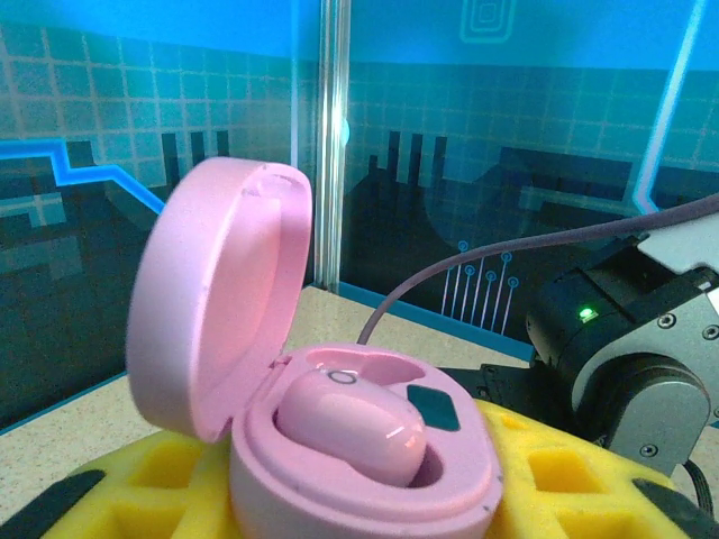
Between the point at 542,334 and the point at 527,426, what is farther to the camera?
the point at 542,334

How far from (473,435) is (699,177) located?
61.7 cm

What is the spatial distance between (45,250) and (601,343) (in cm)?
54.1

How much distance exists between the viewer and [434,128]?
2.296ft

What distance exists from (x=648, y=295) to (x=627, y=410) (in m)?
0.046

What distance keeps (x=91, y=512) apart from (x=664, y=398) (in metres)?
0.174

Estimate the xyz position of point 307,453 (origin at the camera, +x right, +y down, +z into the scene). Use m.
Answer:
(-0.008, 0.027, 0.063)

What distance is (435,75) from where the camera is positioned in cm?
67.5

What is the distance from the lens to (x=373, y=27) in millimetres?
709

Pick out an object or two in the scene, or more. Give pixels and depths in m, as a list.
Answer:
- pink charging case [337,489]: 0.057 m

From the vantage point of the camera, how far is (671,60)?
1.676 feet

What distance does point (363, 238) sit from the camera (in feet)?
2.763

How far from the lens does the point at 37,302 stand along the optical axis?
0.485 m

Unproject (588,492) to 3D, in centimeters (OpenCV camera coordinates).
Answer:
(3.7, 3.6, 6.9)

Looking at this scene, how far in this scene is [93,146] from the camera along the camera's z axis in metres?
0.493

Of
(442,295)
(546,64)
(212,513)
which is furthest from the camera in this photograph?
(442,295)

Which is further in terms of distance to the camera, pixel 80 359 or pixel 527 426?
pixel 80 359

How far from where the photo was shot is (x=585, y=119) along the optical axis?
0.576 m
